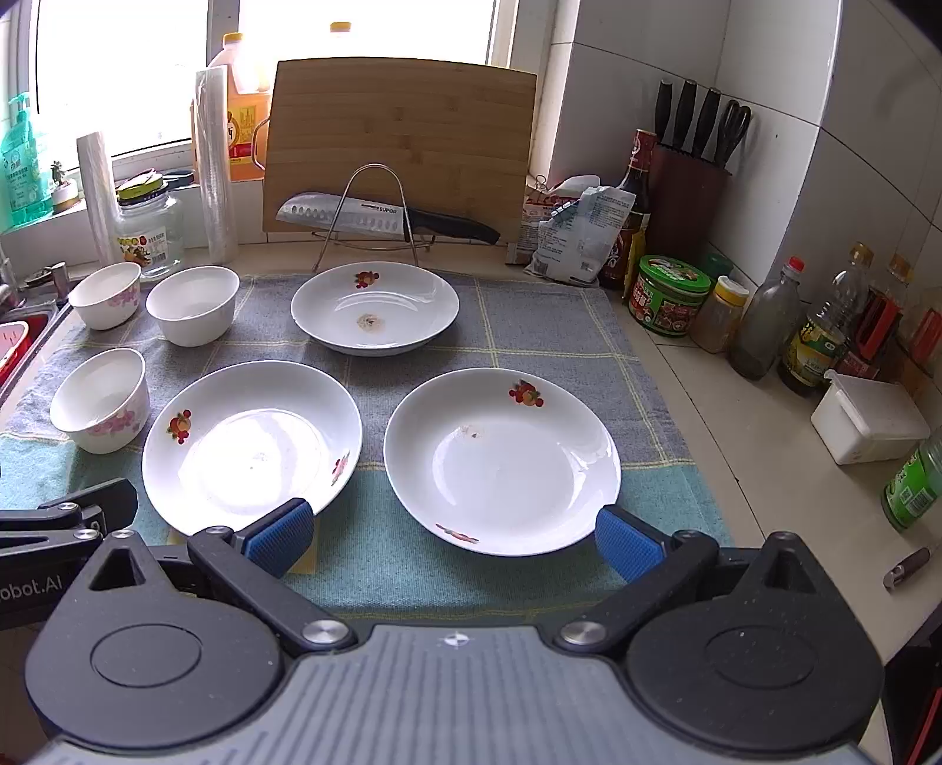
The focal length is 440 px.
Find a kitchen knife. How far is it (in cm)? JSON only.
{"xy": [711, 102], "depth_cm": 44.3}
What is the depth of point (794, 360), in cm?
48.2
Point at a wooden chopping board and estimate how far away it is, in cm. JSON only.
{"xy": [449, 126], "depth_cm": 49.3}
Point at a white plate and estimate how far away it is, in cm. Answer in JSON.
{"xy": [498, 461], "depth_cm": 38.0}
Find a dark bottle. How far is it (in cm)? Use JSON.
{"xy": [613, 275], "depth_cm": 59.7}
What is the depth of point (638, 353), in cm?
51.3
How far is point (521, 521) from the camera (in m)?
0.34
